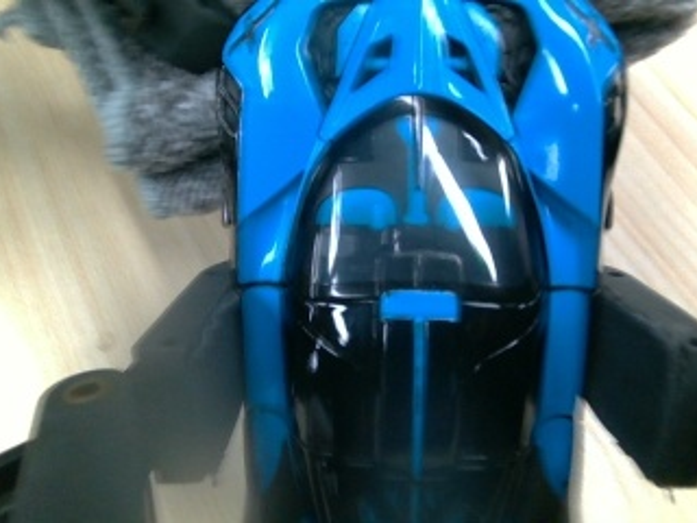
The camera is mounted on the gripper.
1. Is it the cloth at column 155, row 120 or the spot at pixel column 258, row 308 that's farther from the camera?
cloth at column 155, row 120
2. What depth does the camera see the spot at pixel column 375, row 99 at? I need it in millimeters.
71
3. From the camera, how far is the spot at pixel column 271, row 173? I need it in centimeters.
7.4
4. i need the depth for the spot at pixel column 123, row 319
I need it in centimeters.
15.4
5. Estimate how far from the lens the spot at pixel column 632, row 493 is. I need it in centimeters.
12.9
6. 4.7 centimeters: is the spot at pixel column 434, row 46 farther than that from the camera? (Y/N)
Y
